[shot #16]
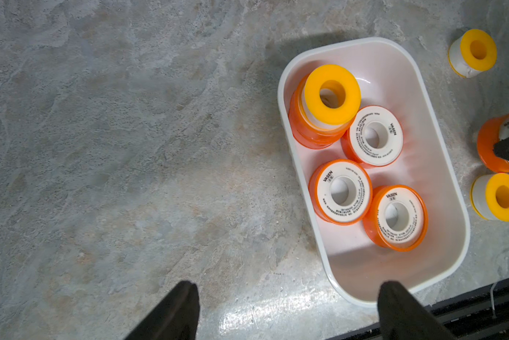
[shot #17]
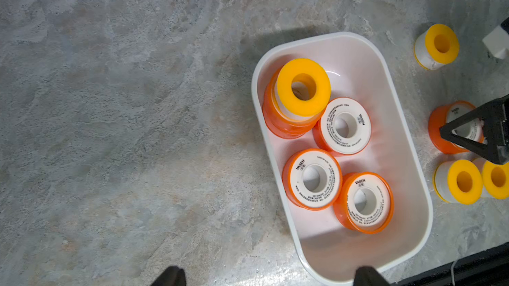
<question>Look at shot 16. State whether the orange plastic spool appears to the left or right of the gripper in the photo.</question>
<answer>right</answer>
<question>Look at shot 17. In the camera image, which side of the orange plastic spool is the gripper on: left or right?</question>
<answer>left</answer>
